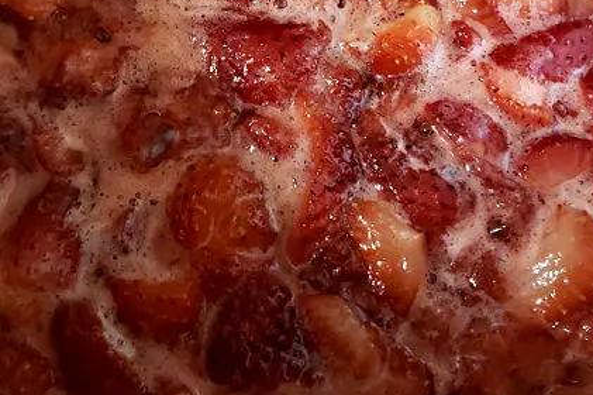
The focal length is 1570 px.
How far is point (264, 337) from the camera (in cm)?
36.3
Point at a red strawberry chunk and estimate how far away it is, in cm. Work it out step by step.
Pixel: (264, 57)
Edge pixels: (206, 57), (319, 57)
Apparent span = 319 - 206 = 113 px
Real span ≈ 2.8 cm
Distance from the camera = focal length * real span / apparent span = 1570 * 2.8 / 113 = 38.9 cm
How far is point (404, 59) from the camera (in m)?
0.392
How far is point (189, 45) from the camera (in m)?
0.391
